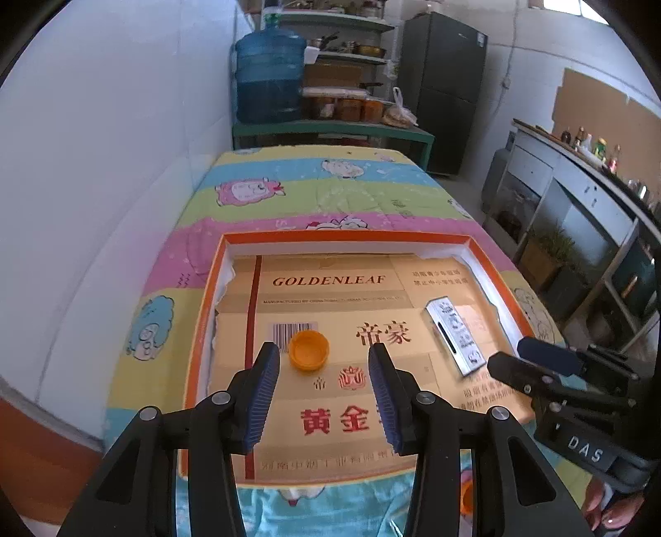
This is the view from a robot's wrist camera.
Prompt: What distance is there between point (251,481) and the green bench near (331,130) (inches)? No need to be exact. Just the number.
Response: 39

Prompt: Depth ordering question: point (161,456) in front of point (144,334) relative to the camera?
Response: yes

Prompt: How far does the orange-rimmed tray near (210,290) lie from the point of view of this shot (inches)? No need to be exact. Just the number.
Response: 8

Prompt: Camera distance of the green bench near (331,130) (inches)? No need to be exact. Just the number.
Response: 33

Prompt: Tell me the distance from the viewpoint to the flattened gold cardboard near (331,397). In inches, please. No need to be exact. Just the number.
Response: 7

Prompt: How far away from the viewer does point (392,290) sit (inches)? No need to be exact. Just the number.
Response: 10

